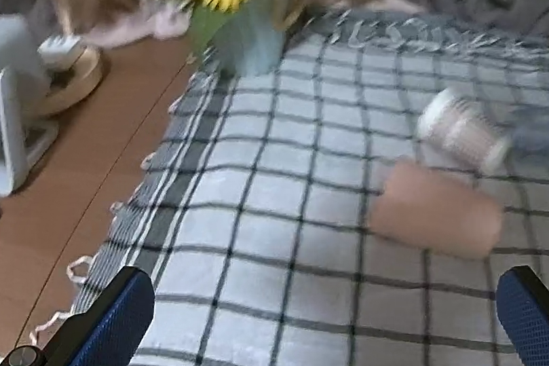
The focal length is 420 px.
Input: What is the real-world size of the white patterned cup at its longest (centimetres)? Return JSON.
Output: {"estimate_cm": 10.4}
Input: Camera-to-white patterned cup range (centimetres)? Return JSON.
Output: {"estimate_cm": 43.3}
